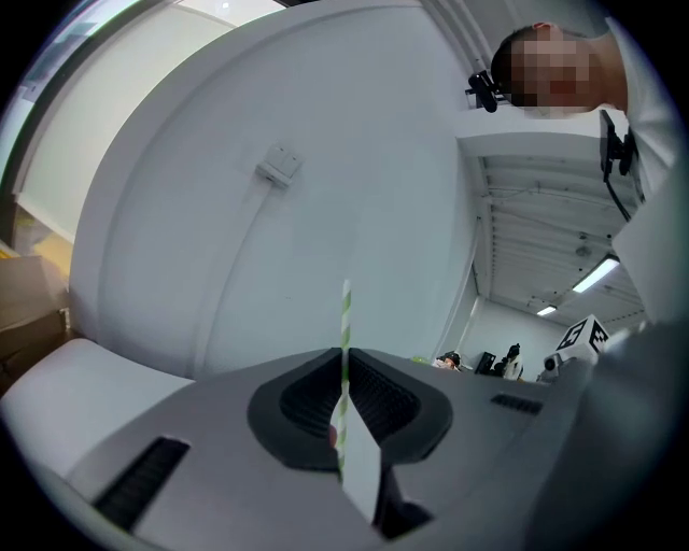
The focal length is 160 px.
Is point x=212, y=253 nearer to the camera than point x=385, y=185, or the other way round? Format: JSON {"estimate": "point x=212, y=253"}
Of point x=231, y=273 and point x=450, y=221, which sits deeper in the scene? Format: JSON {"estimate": "point x=450, y=221"}
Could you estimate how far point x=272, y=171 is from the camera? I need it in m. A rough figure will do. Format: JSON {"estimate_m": 0.30}
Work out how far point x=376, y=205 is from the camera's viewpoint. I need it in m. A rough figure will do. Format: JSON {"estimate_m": 0.54}
